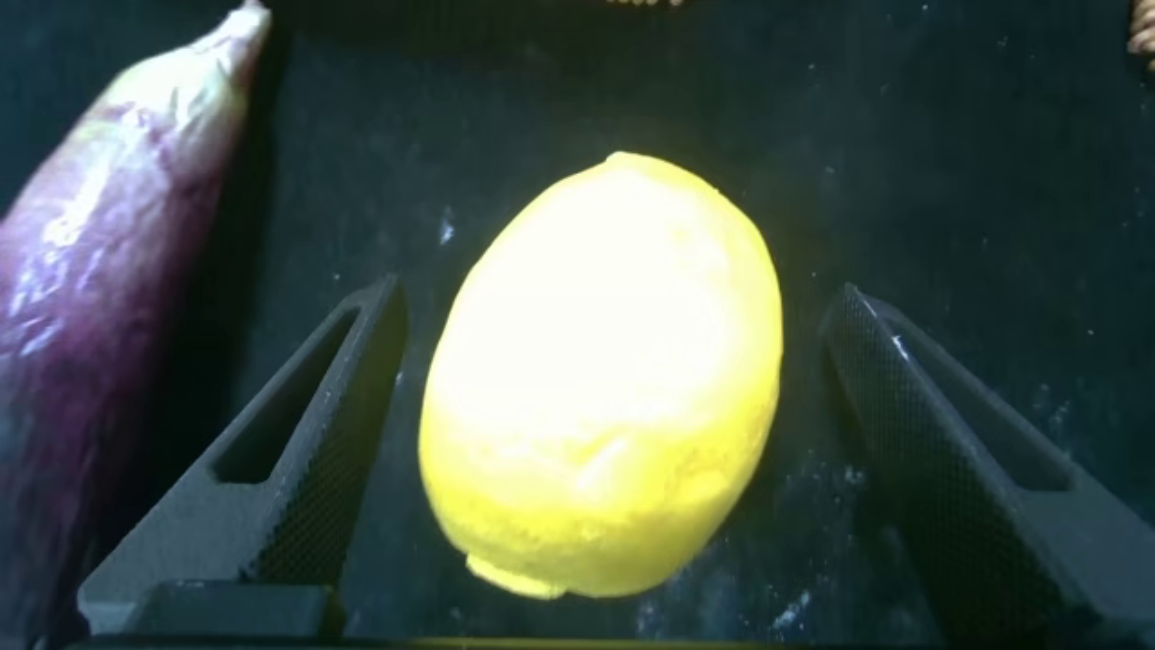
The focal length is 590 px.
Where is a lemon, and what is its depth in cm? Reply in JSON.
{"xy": [605, 369], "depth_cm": 8.6}
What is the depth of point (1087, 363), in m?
0.137
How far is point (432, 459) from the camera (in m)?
0.095
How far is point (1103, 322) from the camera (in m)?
0.137
